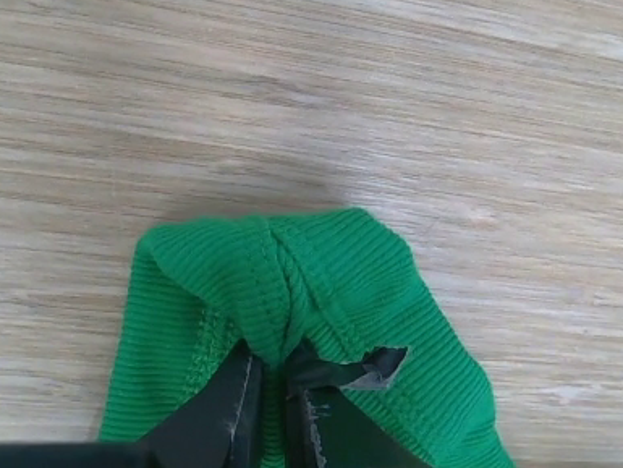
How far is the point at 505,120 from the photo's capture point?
15.5 cm

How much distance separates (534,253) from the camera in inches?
6.43

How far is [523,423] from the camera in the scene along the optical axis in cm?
17.3

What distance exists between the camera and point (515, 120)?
0.510ft

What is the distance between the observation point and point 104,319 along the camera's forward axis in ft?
0.465

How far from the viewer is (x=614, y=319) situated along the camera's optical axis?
17.3 centimetres

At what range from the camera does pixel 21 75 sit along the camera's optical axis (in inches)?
5.08

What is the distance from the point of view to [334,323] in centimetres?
13.7

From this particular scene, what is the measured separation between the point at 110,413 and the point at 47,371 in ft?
0.058

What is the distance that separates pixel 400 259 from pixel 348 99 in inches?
1.50

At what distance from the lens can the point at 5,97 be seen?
0.424 ft

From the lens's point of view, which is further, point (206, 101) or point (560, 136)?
point (560, 136)

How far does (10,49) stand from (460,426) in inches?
5.14

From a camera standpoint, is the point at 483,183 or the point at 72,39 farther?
the point at 483,183

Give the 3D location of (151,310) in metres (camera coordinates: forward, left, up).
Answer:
(0.139, 0.036, -0.017)

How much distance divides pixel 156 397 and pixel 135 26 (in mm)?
79

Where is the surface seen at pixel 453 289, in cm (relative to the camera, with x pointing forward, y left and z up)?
(16.0, -3.6, -1.4)

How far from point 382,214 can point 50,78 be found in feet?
0.258

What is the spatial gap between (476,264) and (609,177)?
0.041 m

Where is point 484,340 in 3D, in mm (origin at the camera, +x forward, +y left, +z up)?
(165, -45, -28)

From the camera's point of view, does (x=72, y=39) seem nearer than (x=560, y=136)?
Yes
